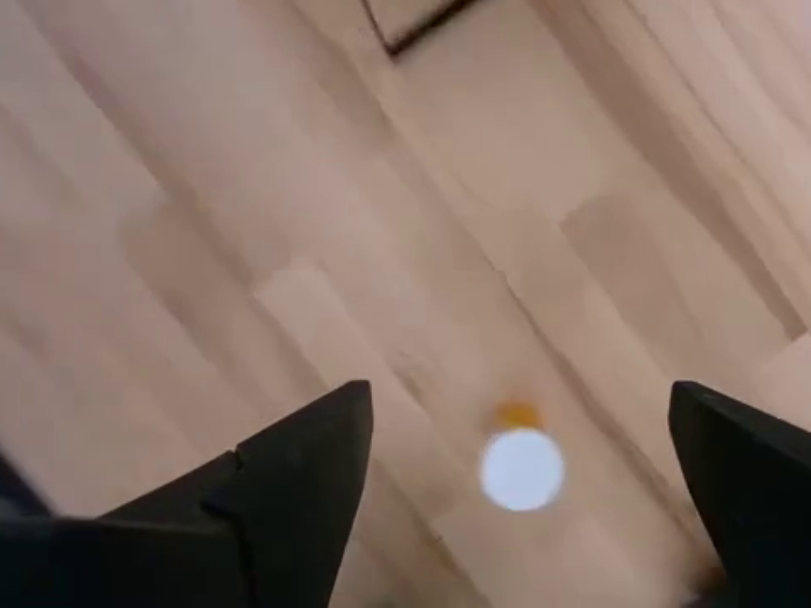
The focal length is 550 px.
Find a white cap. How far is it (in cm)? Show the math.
Position in the image: (522, 470)
Edges: (522, 428), (522, 510)
Apparent size = 510 - 428 = 82 px
True size ~ 4.5 cm
Depth = focal length * true size / apparent size = 550 * 4.5 / 82 = 30.2 cm
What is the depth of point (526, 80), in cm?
33.8
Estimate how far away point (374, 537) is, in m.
0.37
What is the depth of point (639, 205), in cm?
34.5
